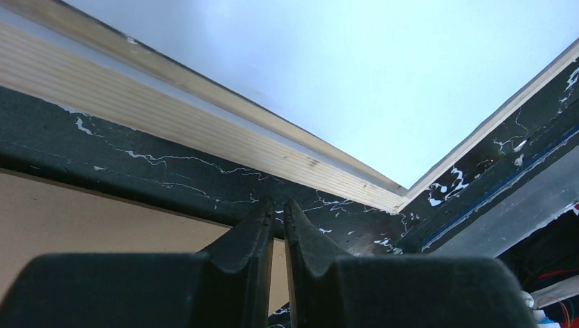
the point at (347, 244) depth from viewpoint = 27.4 cm
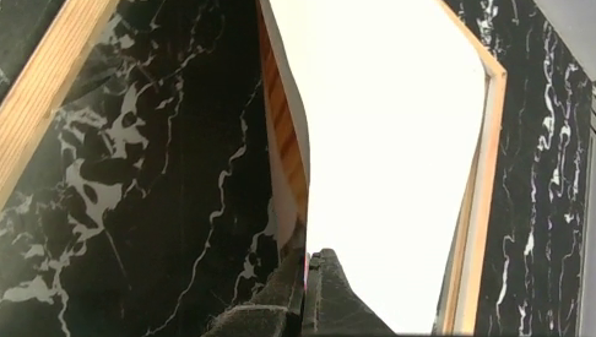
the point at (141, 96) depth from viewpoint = 28.1 cm
